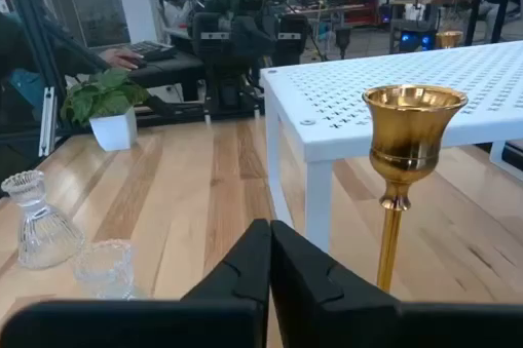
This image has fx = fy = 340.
I need the gripper to get closer to the gold candlestick at column 414, row 109. In the image, should it go down or up? -> up
is the robot's hand on the left or right of the white perforated board at column 510, row 73 in this shot? -> left
I need the gold candlestick at column 414, row 109 at the white perforated board at column 510, row 73. Do I move it left or right in the picture? -> right
